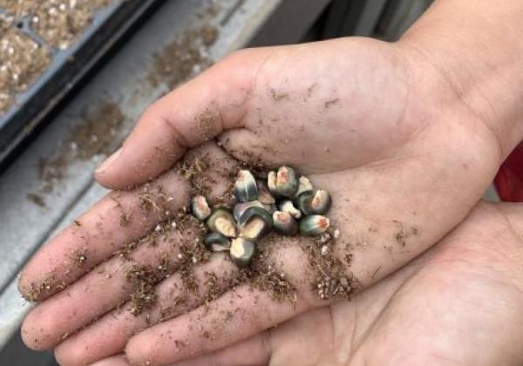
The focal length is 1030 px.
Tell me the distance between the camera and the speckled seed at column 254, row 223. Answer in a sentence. Seen from the camera, the speckled seed at column 254, row 223 lies at a depth of 35.4 centimeters.
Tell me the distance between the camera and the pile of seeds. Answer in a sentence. Seen from the camera, the pile of seeds lies at a depth of 35.4 centimeters.
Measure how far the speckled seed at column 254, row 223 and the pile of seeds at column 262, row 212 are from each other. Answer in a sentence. Between the speckled seed at column 254, row 223 and the pile of seeds at column 262, row 212, the distance is 0.5 centimeters.
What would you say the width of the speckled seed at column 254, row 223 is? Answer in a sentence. The span of the speckled seed at column 254, row 223 from edge to edge is 1.1 centimeters.
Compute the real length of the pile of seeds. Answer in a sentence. The maximum extent of the pile of seeds is roughly 4.3 centimeters.
